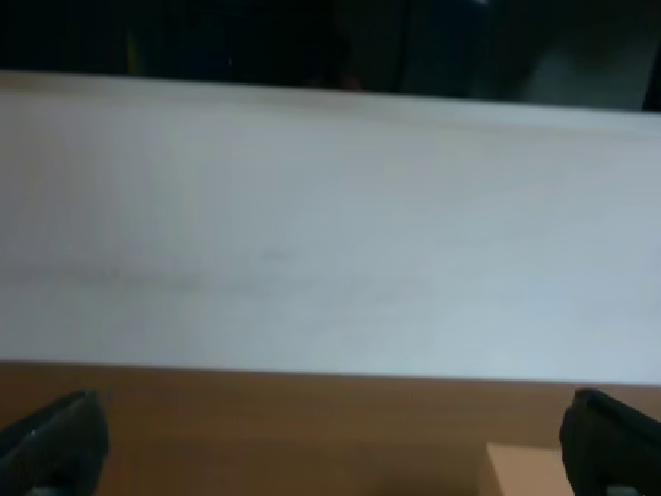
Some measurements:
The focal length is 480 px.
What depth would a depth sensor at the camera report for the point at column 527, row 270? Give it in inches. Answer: 26
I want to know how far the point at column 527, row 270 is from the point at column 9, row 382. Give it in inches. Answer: 28
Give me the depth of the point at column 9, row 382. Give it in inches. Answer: 24
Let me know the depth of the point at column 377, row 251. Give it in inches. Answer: 25
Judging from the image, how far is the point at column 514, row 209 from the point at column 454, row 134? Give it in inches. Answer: 5
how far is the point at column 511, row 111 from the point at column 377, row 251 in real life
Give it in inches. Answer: 10
